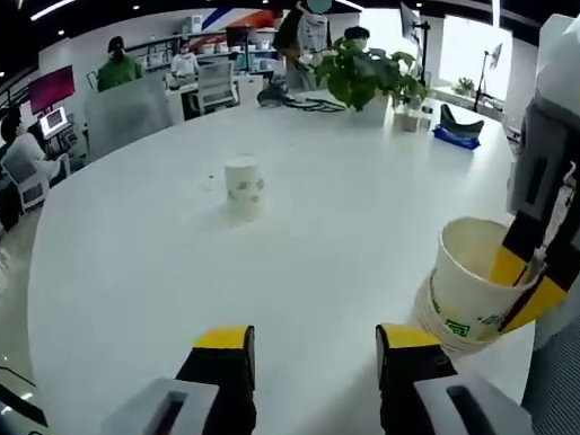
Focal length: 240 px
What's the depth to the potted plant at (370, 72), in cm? 58.6 centimetres
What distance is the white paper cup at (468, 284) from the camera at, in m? 0.094 metres
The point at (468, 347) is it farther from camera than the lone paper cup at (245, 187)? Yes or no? no
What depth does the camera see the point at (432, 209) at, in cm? 36.0 centimetres
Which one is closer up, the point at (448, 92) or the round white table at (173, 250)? the round white table at (173, 250)
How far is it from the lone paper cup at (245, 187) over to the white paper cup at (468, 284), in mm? 295 millimetres
